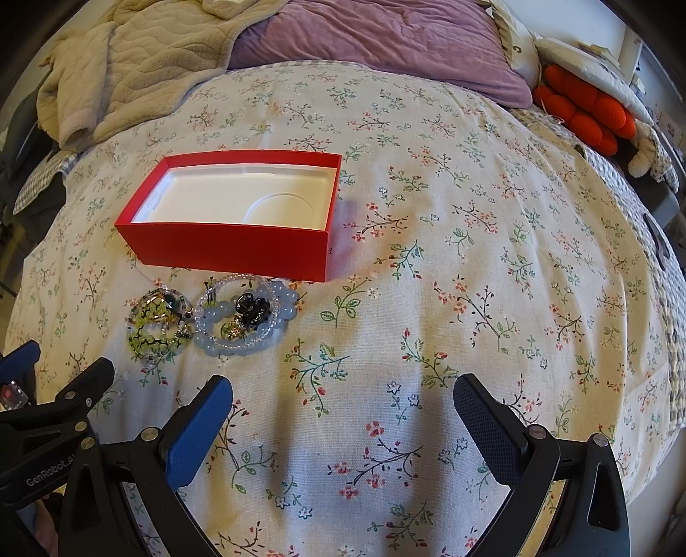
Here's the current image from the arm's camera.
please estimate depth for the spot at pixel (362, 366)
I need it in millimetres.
That's 173 millimetres.
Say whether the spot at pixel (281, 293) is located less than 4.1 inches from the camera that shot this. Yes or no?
no
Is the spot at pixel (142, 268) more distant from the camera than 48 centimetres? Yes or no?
no
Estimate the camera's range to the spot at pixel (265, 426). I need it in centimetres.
I'd estimate 14.7 centimetres.
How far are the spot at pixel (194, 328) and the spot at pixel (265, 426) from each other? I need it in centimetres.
Around 9.2 centimetres.
